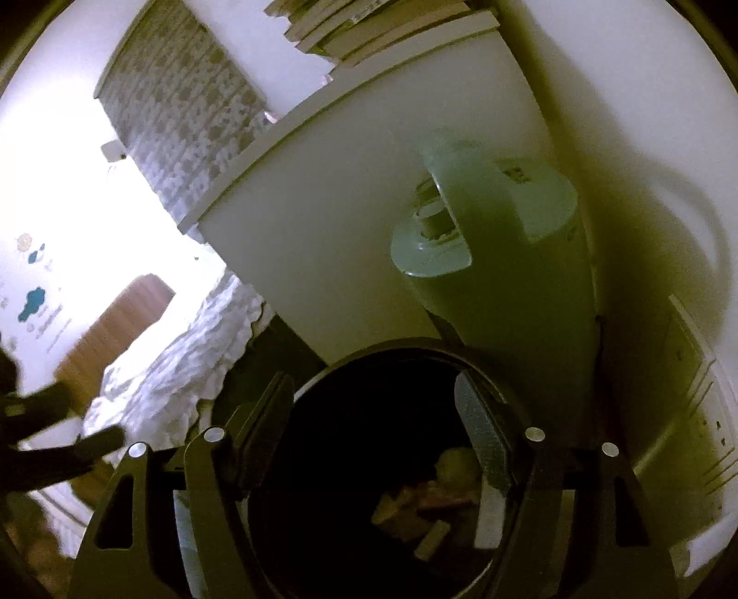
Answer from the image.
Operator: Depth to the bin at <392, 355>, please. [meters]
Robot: ~0.274 m.
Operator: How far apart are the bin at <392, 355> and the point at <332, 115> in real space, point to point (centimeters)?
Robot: ~29.0 cm.
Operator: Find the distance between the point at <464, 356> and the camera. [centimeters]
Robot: ~21.1 cm.
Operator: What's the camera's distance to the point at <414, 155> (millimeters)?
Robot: ~313 mm.
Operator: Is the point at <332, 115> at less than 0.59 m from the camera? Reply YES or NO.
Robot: YES.
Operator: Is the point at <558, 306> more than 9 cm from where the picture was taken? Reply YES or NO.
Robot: YES.
